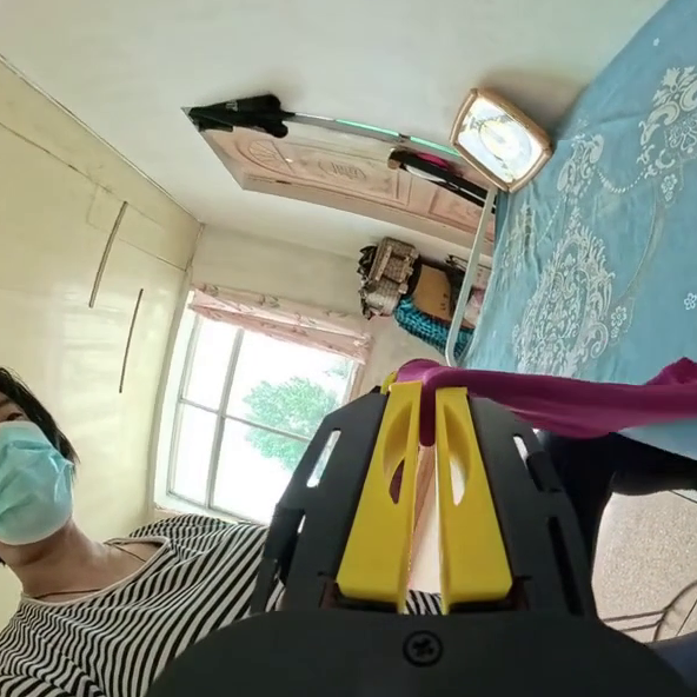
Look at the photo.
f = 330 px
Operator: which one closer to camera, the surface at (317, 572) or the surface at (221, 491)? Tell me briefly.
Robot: The surface at (317, 572) sits closer.
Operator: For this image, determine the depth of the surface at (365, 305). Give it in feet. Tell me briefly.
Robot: Maybe 12.6ft.
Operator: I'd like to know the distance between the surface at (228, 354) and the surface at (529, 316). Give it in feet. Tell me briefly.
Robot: It's about 14.7ft.
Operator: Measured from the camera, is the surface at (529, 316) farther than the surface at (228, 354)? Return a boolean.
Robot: false
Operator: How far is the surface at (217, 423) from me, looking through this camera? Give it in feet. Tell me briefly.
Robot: About 15.8ft from the camera.
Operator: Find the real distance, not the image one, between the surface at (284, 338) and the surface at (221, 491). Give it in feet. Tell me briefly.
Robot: I get 8.6ft.
